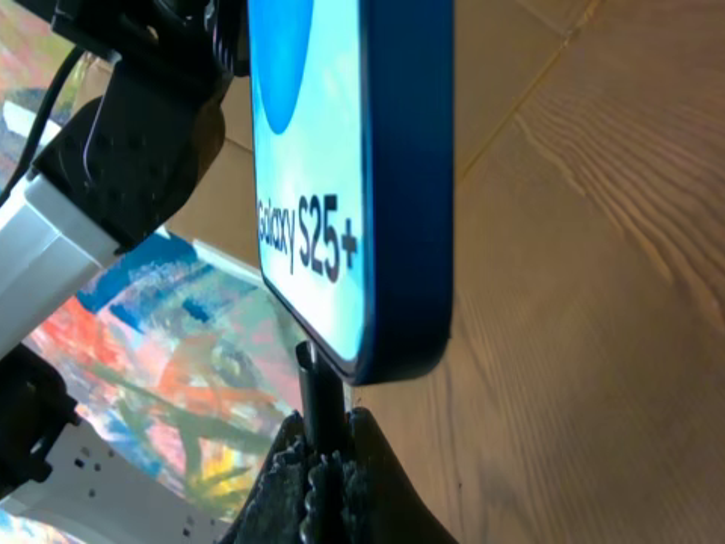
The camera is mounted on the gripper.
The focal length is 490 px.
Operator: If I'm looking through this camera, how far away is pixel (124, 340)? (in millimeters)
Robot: About 1047 mm from the camera.
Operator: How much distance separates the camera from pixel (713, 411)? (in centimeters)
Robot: It's roughly 31.3 cm from the lens.
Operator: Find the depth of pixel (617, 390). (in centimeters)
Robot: That's 37.7 cm.
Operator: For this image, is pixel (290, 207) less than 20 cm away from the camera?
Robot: yes
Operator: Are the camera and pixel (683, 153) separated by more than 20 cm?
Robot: yes
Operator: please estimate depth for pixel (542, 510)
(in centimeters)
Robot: Roughly 38.2 cm.
